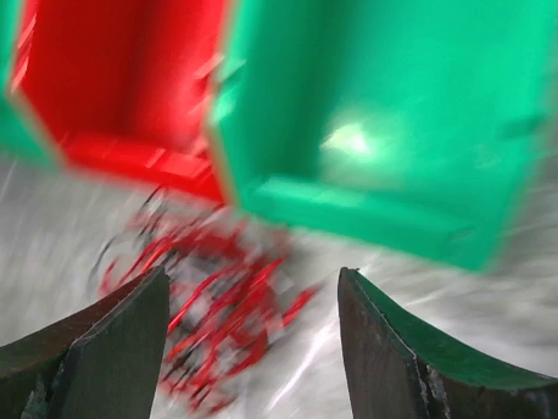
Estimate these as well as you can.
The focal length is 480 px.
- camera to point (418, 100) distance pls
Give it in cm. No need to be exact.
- 25 centimetres.
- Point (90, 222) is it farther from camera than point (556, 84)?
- Yep.
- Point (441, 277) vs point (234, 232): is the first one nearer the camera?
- Yep.
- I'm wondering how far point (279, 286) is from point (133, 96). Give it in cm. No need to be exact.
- 16 centimetres.
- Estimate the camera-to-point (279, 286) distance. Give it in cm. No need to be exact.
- 27 centimetres.
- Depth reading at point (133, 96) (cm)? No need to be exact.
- 31 centimetres.
